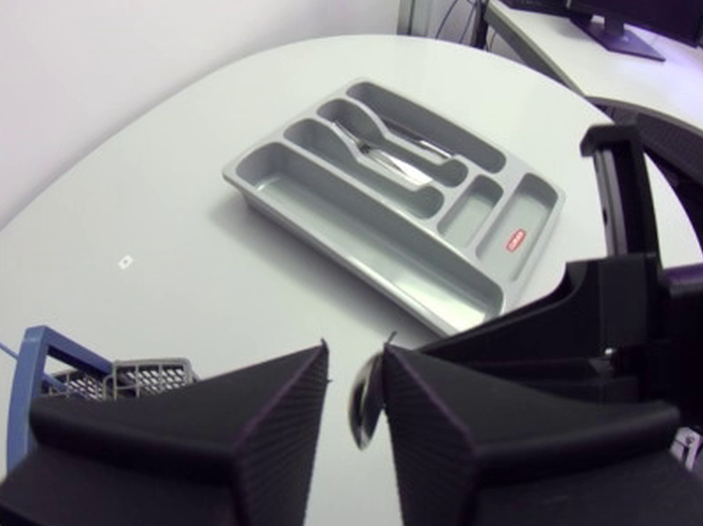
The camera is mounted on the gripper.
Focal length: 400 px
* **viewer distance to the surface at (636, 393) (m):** 0.105
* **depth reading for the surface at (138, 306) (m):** 0.411
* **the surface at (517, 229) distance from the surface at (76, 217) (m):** 0.616
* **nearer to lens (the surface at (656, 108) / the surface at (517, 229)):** surface at (517, 229)
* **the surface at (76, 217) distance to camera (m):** 0.481
